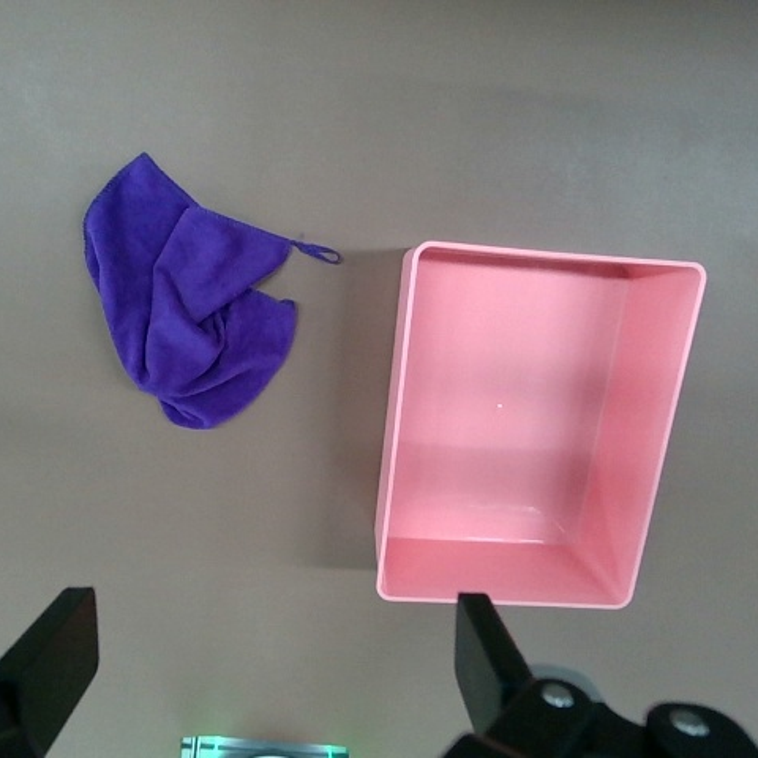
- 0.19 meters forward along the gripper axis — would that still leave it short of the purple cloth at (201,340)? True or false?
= True.
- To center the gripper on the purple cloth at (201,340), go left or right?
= left
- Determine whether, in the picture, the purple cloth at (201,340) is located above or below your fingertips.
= Above.
